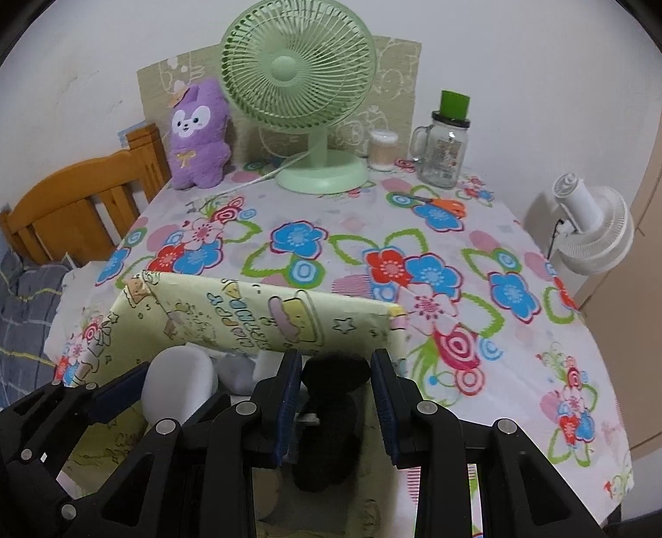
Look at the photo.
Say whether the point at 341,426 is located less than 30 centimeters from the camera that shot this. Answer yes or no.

yes

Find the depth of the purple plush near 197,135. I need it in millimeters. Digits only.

408

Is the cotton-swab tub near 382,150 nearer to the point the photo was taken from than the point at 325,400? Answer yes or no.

no

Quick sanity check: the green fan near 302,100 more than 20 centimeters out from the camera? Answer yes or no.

yes

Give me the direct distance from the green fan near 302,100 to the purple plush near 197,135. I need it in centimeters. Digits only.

23.8

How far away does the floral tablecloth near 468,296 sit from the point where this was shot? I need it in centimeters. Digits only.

27.8

